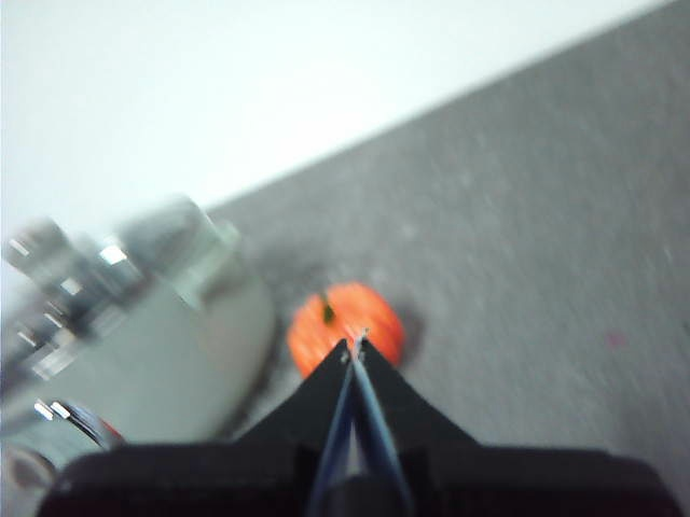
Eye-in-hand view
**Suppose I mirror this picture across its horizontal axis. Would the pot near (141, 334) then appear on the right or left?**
left

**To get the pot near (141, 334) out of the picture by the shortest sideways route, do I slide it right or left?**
left

